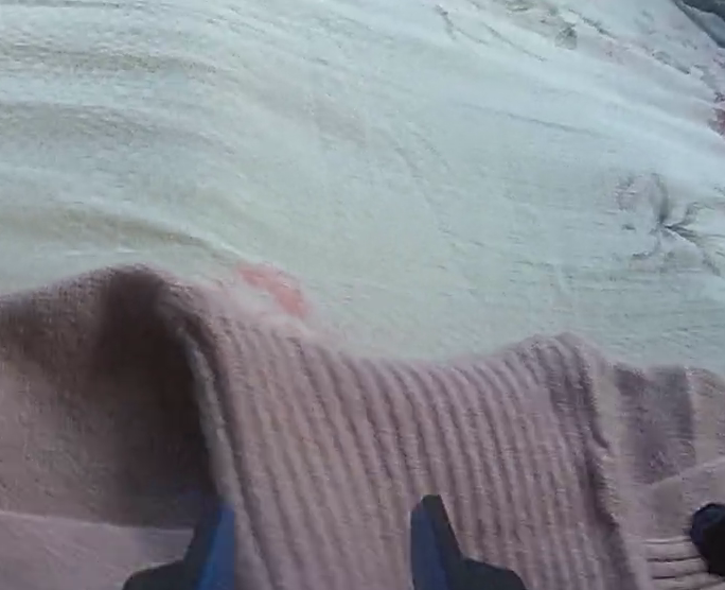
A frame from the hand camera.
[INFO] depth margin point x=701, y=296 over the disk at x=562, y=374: no disk in this image
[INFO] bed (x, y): x=108, y=67
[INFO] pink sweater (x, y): x=23, y=513
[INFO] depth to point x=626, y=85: 508 mm
